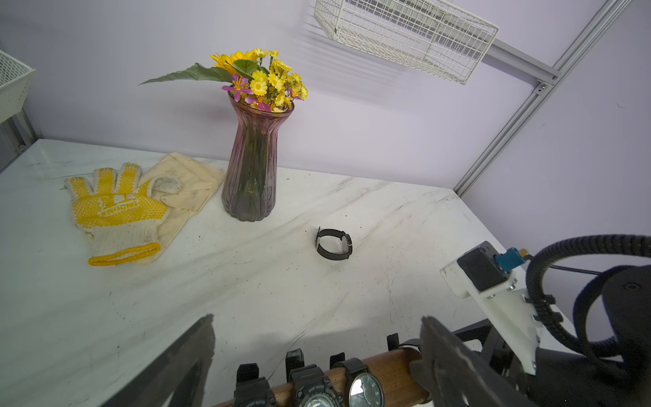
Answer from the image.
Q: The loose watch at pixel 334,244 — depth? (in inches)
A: Depth: 18.7 inches.
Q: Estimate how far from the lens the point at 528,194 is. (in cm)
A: 68.2 centimetres from the camera.
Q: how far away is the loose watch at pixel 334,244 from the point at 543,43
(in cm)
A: Around 70.7 centimetres, point to point.
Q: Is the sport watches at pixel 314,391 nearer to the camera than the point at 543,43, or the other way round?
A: Looks like the sport watches at pixel 314,391.
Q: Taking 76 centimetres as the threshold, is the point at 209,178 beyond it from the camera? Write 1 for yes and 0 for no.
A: 0
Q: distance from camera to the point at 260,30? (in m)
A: The camera is 0.433 metres from the point at 260,30.
